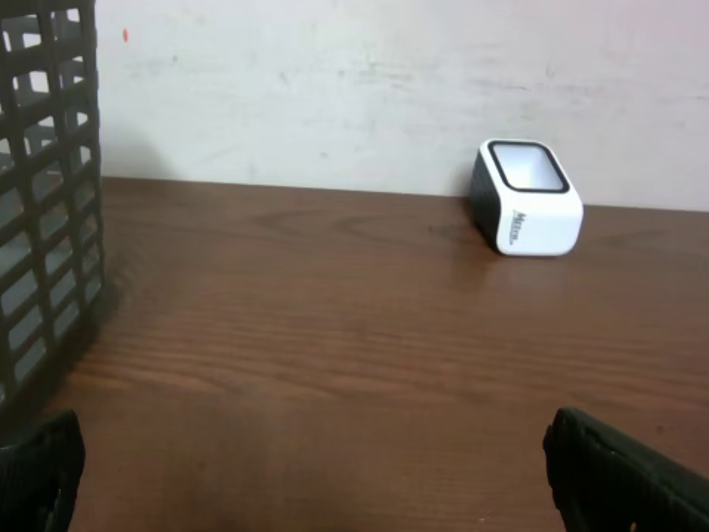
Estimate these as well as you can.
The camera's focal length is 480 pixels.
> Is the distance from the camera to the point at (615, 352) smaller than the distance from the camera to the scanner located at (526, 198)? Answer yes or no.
yes
